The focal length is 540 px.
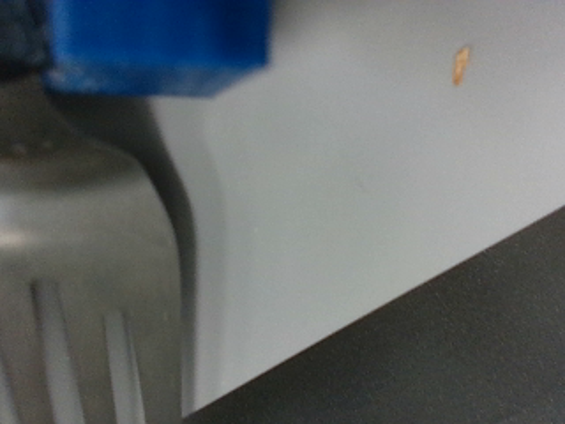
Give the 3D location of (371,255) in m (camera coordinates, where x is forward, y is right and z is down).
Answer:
(0.111, 0.017, 0.009)

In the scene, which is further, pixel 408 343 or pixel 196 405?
pixel 408 343

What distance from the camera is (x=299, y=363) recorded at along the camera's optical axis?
315 mm

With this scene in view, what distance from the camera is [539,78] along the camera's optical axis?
0.10 metres

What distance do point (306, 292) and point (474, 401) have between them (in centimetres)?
18.2

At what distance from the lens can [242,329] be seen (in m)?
0.11

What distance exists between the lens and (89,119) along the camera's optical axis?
3.22 inches

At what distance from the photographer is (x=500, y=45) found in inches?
3.63

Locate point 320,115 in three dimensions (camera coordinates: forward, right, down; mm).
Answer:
(92, 5, -16)

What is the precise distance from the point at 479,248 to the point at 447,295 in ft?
0.65

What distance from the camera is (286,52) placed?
0.09m

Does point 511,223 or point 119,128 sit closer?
point 119,128

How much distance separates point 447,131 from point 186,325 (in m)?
0.06

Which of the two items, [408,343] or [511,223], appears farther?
[408,343]

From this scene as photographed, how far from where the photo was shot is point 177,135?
0.09m

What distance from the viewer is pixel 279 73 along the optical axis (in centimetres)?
8.7
